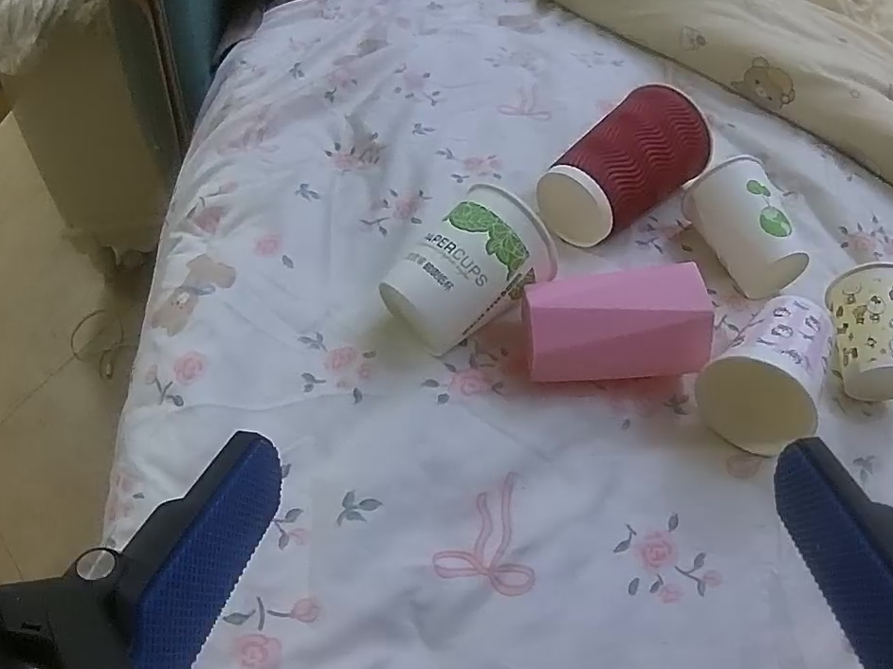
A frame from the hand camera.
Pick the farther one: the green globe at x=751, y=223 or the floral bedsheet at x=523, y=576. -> The green globe is the more distant one.
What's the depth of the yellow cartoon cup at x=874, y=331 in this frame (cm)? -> 30.9 centimetres from the camera.
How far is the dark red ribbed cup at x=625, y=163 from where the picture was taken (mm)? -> Roughly 388 millimetres.
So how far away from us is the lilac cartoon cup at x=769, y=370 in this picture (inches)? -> The lilac cartoon cup at x=769, y=370 sits about 10.5 inches away.
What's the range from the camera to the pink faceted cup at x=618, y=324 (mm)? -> 298 millimetres or so.
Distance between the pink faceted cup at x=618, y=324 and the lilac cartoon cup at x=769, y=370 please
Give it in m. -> Just about 0.081 metres.
